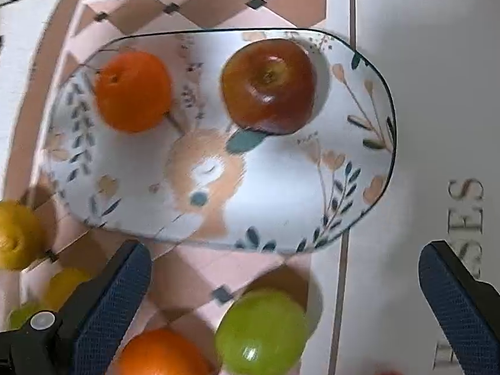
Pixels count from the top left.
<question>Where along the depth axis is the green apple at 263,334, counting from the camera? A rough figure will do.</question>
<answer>193 mm</answer>
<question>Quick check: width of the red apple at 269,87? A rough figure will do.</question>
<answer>59 mm</answer>
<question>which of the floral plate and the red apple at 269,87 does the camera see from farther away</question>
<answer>the floral plate</answer>
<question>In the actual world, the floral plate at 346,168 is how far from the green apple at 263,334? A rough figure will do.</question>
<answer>122 mm</answer>
